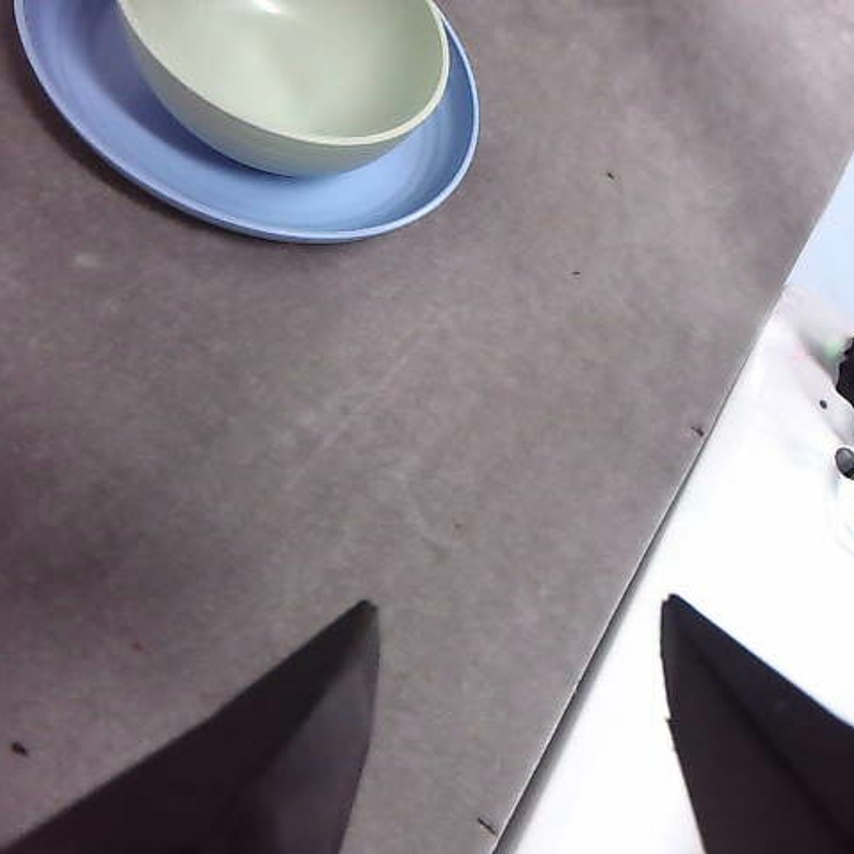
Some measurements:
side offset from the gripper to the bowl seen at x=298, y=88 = 11.1cm left
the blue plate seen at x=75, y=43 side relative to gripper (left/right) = Left
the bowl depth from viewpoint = 39.8cm
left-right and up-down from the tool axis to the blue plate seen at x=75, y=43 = 18.9cm left and 10.3cm up
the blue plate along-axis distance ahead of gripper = 27.1cm
